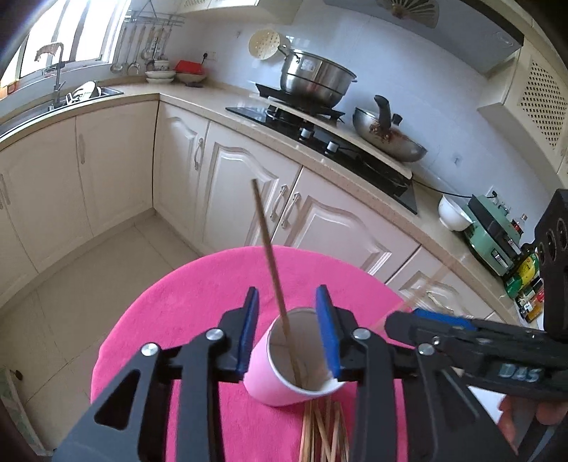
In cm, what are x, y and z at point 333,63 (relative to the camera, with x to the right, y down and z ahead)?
(16.6, -60.9, 56.9)

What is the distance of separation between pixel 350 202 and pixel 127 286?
1049mm

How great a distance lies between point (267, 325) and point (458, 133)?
1.109 metres

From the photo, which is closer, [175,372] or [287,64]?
[175,372]

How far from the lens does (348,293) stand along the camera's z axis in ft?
1.195

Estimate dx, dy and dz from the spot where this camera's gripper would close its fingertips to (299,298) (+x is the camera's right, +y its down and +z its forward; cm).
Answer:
(2.2, 5.6, 19.2)

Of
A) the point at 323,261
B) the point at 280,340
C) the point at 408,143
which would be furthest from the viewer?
the point at 408,143

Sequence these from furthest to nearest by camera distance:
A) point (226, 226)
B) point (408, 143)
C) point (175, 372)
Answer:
point (226, 226)
point (408, 143)
point (175, 372)

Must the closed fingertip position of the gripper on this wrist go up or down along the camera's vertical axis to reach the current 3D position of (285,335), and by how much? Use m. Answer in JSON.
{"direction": "down", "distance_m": 0.047}

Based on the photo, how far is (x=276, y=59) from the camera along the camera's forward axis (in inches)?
37.37

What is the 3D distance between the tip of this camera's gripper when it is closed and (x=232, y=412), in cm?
16.7

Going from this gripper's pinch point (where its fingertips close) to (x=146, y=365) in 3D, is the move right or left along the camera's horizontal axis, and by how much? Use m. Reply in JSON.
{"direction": "left", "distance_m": 0.048}

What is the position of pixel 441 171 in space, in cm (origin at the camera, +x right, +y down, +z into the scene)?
(75.4, -32.0, 82.2)

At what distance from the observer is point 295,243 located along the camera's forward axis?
2.433 feet

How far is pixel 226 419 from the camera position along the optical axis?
0.541ft

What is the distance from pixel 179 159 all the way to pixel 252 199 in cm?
44.0

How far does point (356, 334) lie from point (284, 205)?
63.3 cm

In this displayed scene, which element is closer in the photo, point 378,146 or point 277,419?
point 277,419

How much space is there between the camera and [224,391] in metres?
0.189

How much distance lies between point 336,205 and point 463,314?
0.576 meters

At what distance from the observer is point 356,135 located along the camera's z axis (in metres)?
0.679

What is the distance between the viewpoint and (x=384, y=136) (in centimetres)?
57.8

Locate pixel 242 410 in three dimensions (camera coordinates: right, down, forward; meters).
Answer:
(-0.046, 0.186, 0.179)

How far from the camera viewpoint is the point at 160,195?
3.534 feet

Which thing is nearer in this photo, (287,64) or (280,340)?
(280,340)

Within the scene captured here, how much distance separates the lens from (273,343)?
0.550 feet

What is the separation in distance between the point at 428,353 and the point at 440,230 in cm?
67.5
